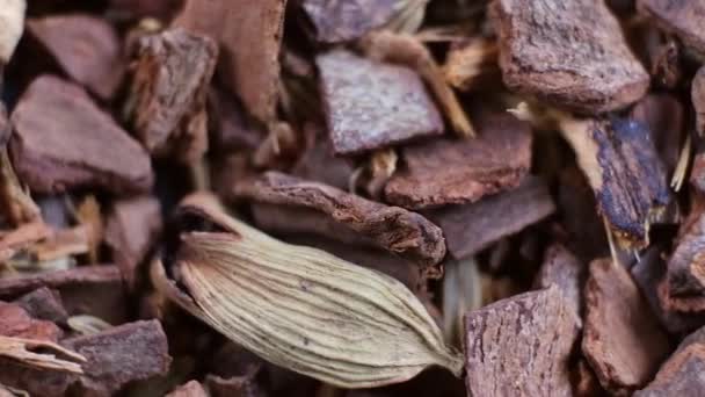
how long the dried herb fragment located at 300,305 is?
~15mm
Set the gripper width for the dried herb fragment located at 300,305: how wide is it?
~6mm
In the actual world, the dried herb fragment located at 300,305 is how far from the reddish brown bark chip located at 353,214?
~5mm
